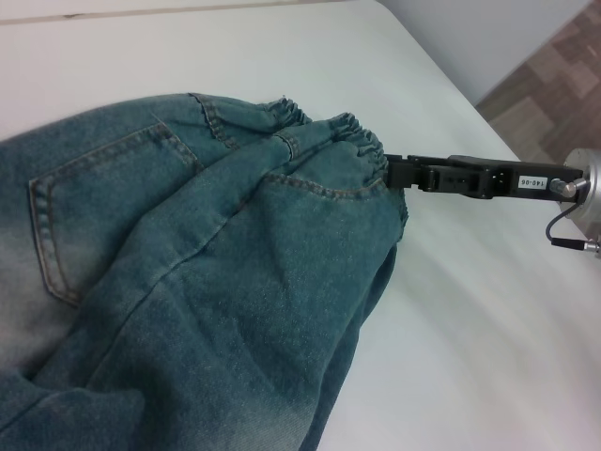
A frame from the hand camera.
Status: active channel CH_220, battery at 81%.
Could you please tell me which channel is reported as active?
The active channel is CH_220.
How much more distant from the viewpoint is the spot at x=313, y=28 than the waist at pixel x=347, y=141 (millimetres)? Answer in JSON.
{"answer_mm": 191}
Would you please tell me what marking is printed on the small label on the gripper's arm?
T42-06
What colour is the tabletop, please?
White
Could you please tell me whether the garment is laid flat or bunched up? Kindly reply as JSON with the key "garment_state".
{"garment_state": "bunched up"}
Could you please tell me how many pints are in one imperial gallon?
There are eight pints in one imperial gallon.
